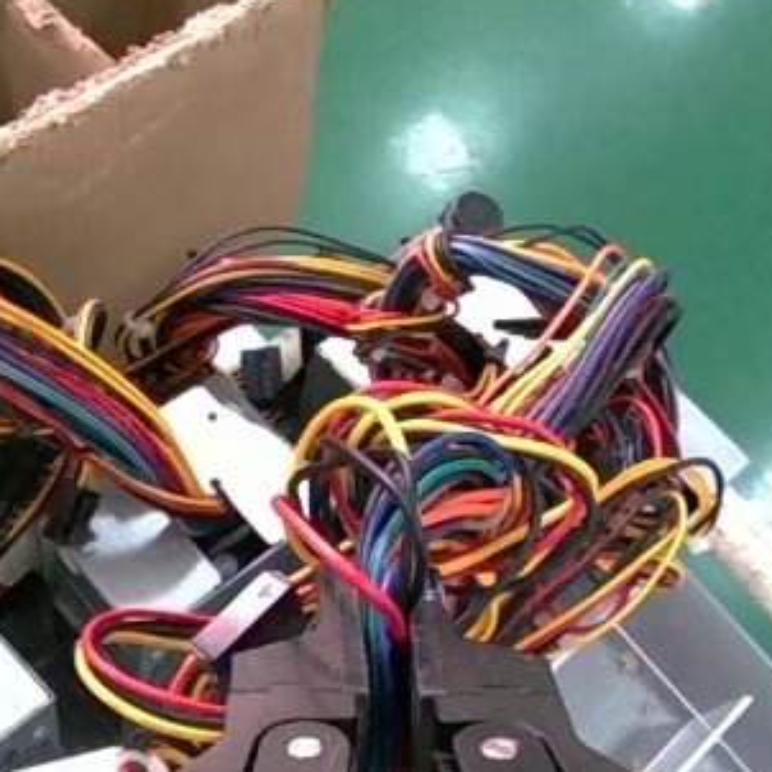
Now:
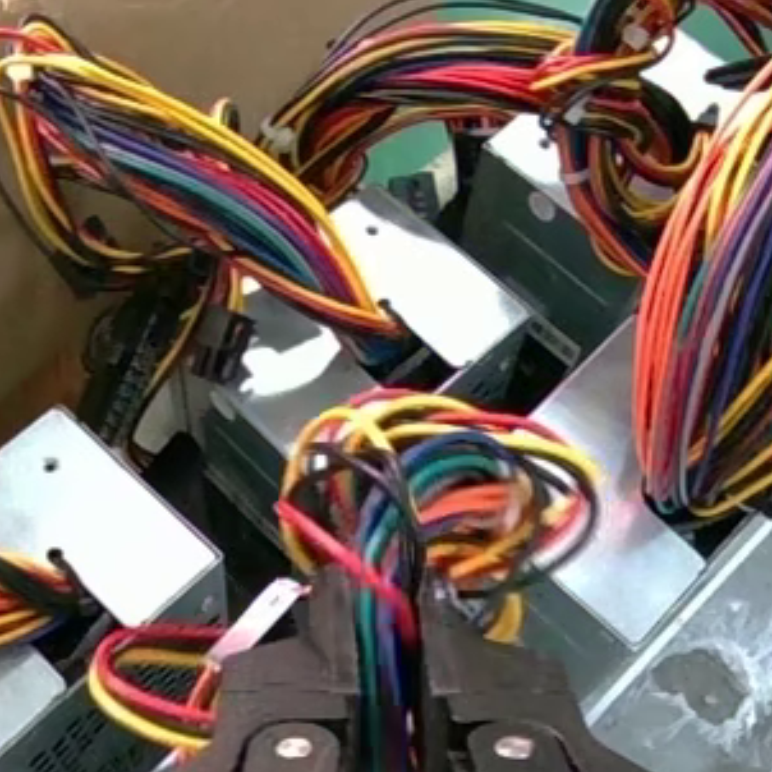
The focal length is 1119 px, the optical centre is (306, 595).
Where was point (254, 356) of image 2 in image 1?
[98, 523]
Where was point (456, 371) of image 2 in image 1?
[269, 549]
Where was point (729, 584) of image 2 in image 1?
hidden
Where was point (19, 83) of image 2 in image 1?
out of view
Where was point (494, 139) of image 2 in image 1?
[325, 342]
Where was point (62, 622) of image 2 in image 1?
out of view
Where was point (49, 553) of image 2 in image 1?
out of view
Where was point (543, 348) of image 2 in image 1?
hidden
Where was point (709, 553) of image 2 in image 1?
hidden
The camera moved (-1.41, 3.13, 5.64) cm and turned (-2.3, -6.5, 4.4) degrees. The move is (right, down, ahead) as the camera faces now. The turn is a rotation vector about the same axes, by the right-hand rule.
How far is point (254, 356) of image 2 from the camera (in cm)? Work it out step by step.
Same point in image 1: (98, 523)
Lens distortion: small
With the camera's turn undone = (98, 523) rotated by (2.3, 6.5, -4.4) degrees = (220, 490)
Disparity in y = 490 - 356 = 134 px
Pixels from centre = 490 - 595 = -105 px
Depth = (focal length * move down - pixels from centre * move ahead) / disparity = (1119 * 3.13 - (-105) * 5.64) / 134 = (3502.47 - (-592.2)) / 134 = 4094.67 / 134 = 30.6 cm
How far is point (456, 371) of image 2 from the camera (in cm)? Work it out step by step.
Same point in image 1: (269, 549)
Lens distortion: small
With the camera's turn undone = (269, 549) rotated by (2.3, 6.5, -4.4) degrees = (391, 502)
Disparity in y = 502 - 371 = 131 px
Pixels from centre = 502 - 595 = -93 px
Depth = (focal length * move down - pixels from centre * move ahead) / disparity = (1119 * 3.13 - (-93) * 5.64) / 131 = (3502.47 - (-524.52)) / 131 = 4026.99 / 131 = 30.7 cm
